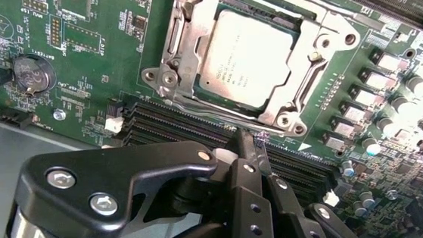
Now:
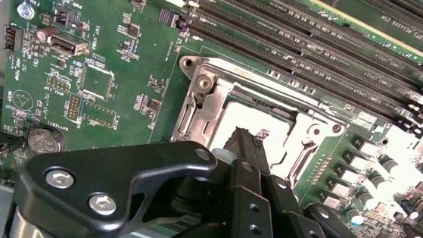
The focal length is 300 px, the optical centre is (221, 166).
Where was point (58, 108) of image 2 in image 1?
[40, 34]
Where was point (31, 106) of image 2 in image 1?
[12, 33]
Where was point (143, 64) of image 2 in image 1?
out of view
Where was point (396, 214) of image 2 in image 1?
[420, 142]
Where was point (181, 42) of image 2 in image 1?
out of view
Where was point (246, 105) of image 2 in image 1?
[241, 15]
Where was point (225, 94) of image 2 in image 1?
[216, 1]
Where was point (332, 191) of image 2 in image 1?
[345, 116]
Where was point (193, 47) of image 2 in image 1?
out of view
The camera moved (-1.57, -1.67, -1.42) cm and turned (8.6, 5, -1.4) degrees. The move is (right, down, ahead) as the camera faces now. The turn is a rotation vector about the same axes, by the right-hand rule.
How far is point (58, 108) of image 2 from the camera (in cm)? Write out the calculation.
Same point in image 1: (40, 34)
Lens distortion: small
Without the rotation = (40, 34) rotated by (-8.6, -5, 1.4) degrees = (16, 74)
Disparity in x = 16 − 58 = -42 px
Pixels from centre = 16 − 221 = -205 px
Depth = (focal length × move right − pixels from centre × move ahead) / disparity = (300 × (-1.57) − (-205) × (-1.42)) / (-42) = (-471 − 291.1) / (-42) = -762.1 / (-42) = 18.1 cm
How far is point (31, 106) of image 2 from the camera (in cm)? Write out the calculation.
Same point in image 1: (12, 33)
Lens distortion: small
Without the rotation = (12, 33) rotated by (-8.6, -5, 1.4) degrees = (-13, 72)
Disparity in x = -13 − 31 = -44 px
Pixels from centre = -13 − 221 = -234 px
Depth = (focal length × move right − pixels from centre × move ahead) / disparity = (300 × (-1.57) − (-234) × (-1.42)) / (-44) = (-471 − 332.28) / (-44) = -803.28 / (-44) = 18.3 cm
